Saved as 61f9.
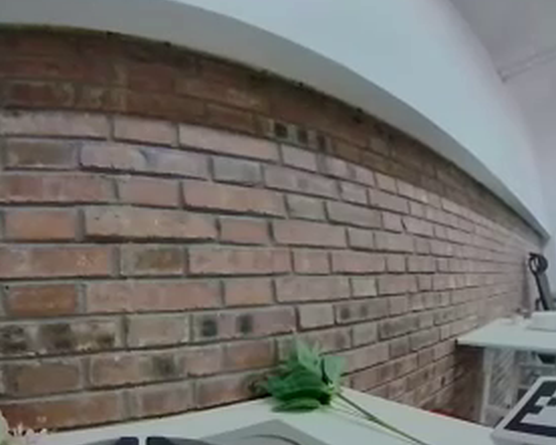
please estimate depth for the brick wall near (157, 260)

46.4 cm

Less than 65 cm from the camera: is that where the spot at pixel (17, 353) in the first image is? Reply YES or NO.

YES

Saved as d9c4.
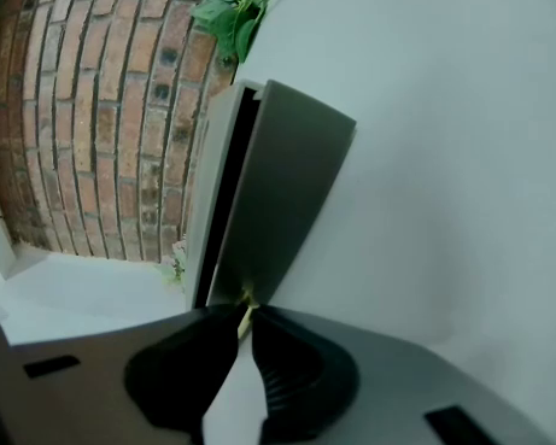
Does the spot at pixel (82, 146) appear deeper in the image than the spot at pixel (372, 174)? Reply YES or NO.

YES

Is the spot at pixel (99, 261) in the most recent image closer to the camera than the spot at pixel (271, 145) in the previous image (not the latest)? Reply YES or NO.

YES

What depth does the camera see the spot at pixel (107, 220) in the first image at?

42.3 cm

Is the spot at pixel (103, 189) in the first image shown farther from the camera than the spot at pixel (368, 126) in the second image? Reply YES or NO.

YES

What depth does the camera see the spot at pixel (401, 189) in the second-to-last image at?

107.0 cm

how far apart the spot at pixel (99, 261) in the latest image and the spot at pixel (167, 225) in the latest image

28.9 cm

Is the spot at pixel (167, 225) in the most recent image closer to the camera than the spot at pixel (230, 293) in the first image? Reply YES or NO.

YES

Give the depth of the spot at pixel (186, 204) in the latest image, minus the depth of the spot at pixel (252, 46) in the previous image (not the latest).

-15.7 cm

